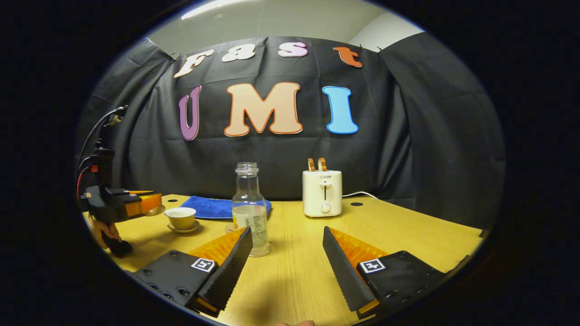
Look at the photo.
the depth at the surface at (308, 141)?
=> Roughly 620 mm from the viewpoint.
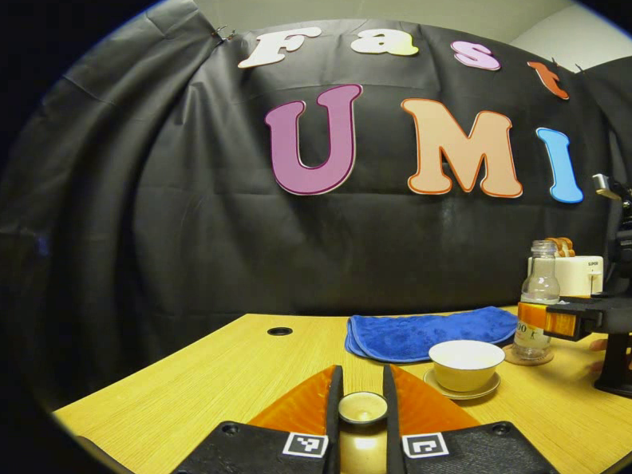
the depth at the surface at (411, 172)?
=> Roughly 562 mm from the viewpoint.
